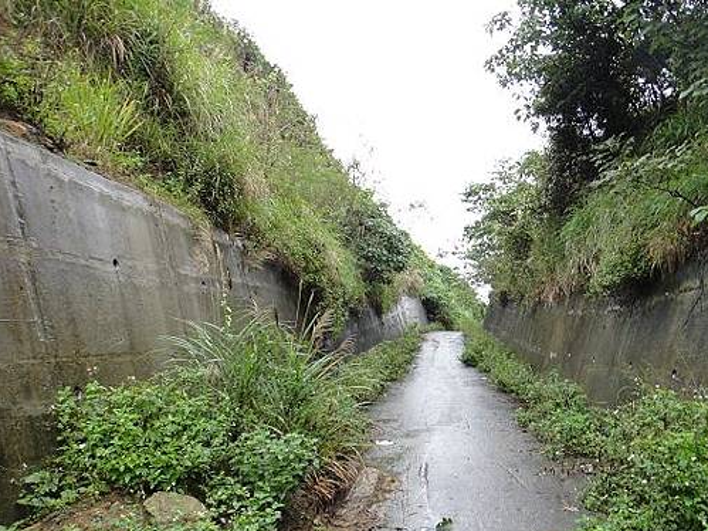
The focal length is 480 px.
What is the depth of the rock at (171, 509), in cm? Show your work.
Edges: (143, 507), (206, 507)
Real size ~ 32.7 cm
Size in pixels = 206 - 143 = 63 px
Depth = focal length * real size / size in pixels = 480 * 32.7 / 63 = 249.1 cm
